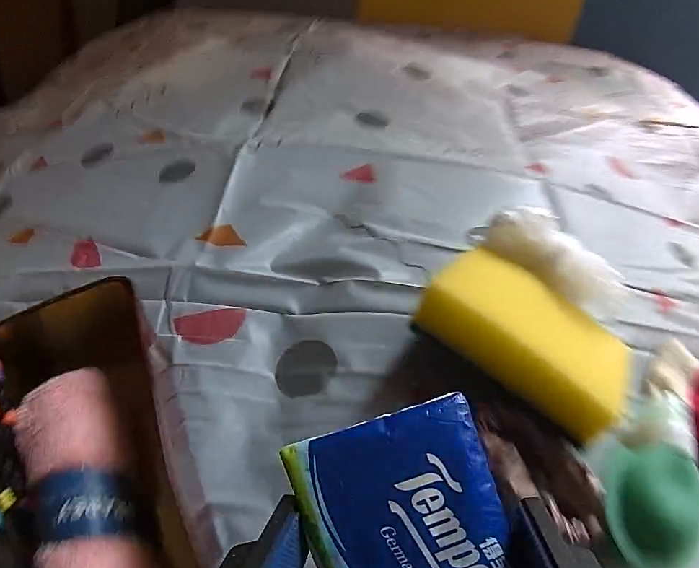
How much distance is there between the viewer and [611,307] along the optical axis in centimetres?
22.1

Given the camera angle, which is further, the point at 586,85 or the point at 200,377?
the point at 586,85

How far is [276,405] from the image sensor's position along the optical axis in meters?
0.194

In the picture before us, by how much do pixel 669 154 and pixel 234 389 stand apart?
522 mm

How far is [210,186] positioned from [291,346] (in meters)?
0.144

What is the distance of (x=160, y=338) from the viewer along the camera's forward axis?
0.211 meters

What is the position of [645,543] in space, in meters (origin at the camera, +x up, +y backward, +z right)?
(-0.106, -0.135, 0.127)

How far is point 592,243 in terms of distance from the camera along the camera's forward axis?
0.973ft

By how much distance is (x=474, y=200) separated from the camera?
30.9 centimetres

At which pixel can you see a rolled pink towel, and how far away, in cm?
[73,460], 13.0 cm

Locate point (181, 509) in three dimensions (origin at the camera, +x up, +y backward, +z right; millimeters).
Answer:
(-63, -112, -52)

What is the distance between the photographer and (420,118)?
39.8cm

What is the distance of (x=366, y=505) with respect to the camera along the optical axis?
10.0 centimetres

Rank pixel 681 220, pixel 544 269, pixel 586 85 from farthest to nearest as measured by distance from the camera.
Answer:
pixel 586 85
pixel 681 220
pixel 544 269

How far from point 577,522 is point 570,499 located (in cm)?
1.1

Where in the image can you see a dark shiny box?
(131, 344)

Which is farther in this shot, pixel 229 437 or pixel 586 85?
pixel 586 85

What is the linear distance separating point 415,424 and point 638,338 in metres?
0.211

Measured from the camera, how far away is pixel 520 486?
156 mm

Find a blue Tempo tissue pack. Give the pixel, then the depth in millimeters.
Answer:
(420, 532), 95 millimeters
